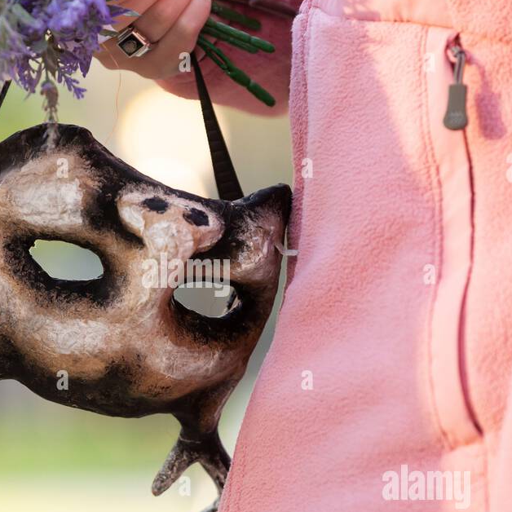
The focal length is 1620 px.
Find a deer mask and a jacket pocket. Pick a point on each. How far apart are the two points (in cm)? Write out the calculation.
Deer mask: pixel (90, 317), depth ≈ 70.8 cm
Jacket pocket: pixel (450, 234), depth ≈ 67.8 cm
Difference across the image ≈ 15.7 cm
Depth difference = 70.8 - 67.8 = 3.0 cm
Total distance = √(difference across the image² + depth difference²) = √(15.7² + 3.0²) = 16.0 cm
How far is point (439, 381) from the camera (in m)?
0.66
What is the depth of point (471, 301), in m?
0.66
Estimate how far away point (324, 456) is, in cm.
68.8
